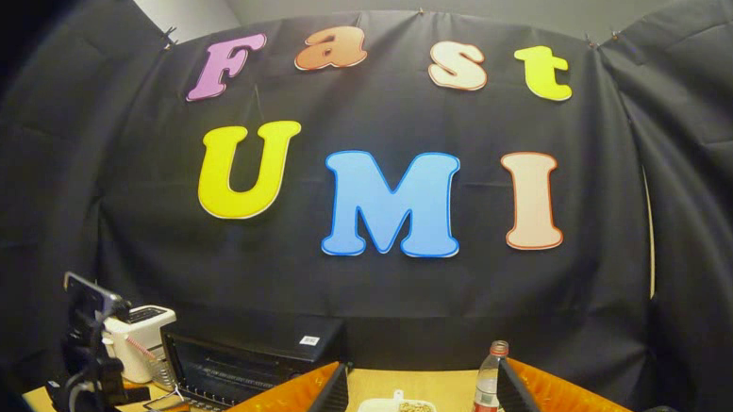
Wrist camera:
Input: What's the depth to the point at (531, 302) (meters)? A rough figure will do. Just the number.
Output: 0.65
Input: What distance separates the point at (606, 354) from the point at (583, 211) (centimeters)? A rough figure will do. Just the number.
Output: 49
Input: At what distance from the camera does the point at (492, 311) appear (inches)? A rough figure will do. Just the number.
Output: 26
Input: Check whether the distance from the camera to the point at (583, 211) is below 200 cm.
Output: yes
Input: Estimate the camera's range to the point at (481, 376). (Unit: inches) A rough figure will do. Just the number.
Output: 15
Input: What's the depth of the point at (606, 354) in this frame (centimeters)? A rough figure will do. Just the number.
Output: 56
